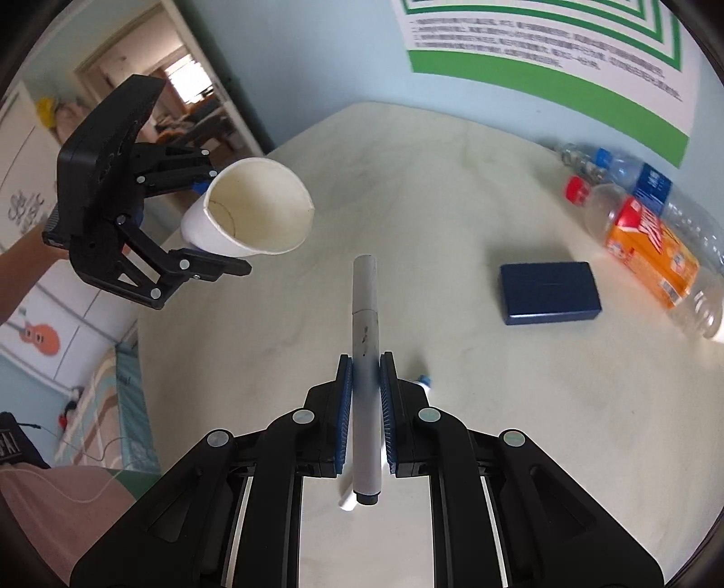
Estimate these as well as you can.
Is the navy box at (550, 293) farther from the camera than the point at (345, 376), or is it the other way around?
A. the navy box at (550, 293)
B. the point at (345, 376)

A

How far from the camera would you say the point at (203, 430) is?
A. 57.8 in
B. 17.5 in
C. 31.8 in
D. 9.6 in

D

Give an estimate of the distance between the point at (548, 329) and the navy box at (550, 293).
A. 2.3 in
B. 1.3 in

B

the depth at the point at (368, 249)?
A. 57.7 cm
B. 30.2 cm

B

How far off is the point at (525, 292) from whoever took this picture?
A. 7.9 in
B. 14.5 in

A

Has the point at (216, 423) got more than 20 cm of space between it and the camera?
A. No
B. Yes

B

